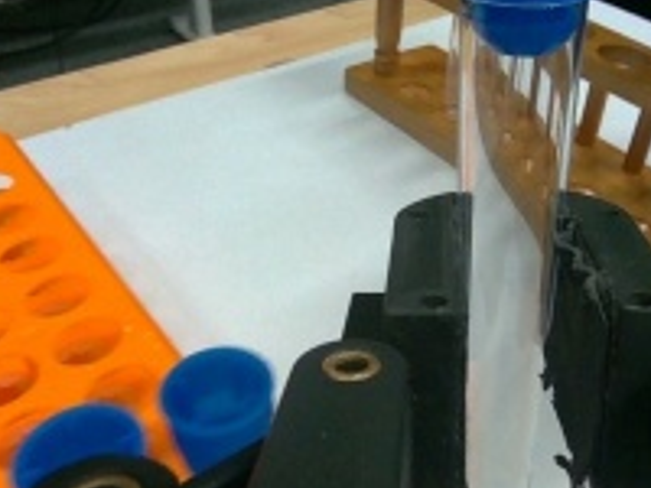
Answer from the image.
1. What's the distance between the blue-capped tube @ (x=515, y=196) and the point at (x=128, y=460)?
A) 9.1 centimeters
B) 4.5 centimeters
B
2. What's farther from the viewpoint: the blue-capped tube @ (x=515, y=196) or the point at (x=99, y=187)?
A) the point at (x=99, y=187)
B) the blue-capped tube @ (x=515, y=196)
A
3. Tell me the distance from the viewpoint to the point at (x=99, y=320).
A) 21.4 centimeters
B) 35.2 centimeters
A
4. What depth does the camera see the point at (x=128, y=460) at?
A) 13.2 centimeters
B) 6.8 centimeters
B
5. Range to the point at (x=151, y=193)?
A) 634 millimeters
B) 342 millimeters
B
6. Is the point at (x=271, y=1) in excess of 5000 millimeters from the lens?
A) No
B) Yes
A
